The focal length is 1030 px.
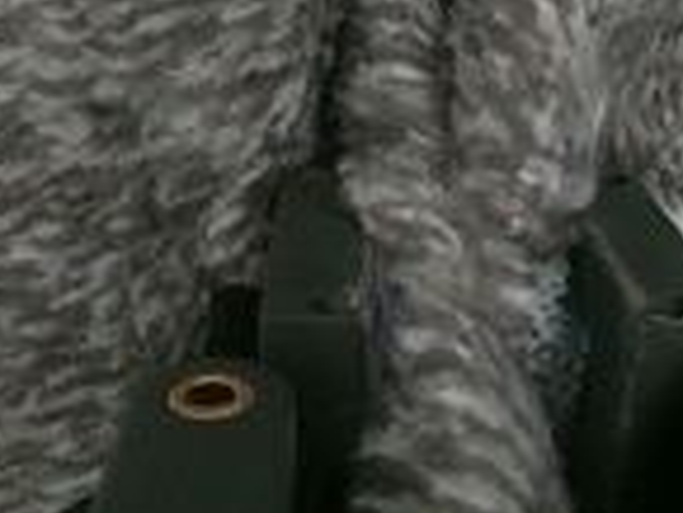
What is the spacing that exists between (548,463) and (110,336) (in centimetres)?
3.8

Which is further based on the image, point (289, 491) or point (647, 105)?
point (647, 105)

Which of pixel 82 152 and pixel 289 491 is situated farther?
pixel 82 152

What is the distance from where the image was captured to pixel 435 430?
7.4 cm

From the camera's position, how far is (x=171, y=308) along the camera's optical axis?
90mm

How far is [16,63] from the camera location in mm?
91

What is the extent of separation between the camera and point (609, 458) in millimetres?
78

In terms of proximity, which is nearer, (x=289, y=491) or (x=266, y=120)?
(x=289, y=491)

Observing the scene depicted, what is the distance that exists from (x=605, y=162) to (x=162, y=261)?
0.04 m

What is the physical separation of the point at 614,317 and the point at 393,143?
23 mm

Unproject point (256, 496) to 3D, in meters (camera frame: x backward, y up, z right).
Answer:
(-0.062, -0.014, -0.005)

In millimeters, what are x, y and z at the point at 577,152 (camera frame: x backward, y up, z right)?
(-85, 9, 20)

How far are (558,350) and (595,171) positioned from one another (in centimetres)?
1.6

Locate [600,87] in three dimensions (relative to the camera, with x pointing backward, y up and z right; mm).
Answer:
(-88, 15, 23)

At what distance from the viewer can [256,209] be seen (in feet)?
0.29

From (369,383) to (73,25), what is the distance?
0.04 meters

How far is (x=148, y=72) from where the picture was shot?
91 mm

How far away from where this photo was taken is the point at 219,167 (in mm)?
89

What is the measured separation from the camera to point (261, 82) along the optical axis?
0.09 m

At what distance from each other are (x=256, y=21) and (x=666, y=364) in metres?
0.04

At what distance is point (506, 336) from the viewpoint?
0.08 metres
